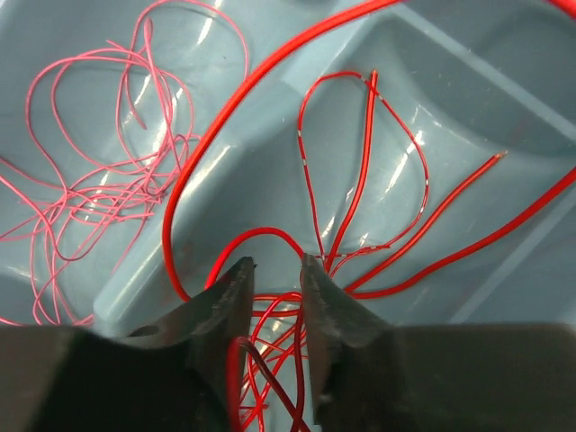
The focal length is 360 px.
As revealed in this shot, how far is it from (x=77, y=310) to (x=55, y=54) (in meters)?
0.150

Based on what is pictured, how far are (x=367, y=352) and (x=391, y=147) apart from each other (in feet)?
0.521

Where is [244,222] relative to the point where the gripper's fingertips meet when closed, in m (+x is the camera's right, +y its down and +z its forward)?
(-0.016, -0.017, 0.020)

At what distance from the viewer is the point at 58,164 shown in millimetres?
206

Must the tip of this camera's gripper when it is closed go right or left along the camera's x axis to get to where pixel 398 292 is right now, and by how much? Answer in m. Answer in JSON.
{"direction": "right", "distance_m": 0.062}

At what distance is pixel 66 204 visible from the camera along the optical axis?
0.215 m

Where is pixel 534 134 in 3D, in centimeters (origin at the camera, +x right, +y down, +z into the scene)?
(10.0, -3.4, 14.4)

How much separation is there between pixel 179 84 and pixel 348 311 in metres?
0.172

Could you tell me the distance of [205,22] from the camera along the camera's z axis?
0.651ft

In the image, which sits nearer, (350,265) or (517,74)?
(517,74)

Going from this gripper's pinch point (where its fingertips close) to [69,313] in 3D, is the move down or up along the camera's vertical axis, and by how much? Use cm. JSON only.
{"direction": "down", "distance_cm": 4.1}

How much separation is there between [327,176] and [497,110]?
81 millimetres

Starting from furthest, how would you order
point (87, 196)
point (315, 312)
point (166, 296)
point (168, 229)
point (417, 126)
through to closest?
point (87, 196) > point (417, 126) > point (166, 296) > point (168, 229) > point (315, 312)

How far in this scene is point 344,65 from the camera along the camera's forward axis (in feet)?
0.493

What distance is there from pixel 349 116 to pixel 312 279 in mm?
98

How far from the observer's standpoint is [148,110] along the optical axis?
0.208 m

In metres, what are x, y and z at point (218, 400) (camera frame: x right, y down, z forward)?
(-0.015, 0.039, 0.076)

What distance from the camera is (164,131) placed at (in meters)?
0.208

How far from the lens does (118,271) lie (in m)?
0.144

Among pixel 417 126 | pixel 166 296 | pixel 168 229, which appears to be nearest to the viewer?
pixel 168 229

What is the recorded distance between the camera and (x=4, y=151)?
0.186 meters

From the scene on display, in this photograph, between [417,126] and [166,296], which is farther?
[417,126]

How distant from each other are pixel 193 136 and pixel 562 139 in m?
0.175

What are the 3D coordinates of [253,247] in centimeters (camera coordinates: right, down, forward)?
(-1.9, 1.5, 18.3)

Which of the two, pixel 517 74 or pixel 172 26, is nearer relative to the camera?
pixel 517 74

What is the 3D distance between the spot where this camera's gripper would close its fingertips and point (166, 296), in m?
0.053

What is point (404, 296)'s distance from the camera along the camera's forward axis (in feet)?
0.598
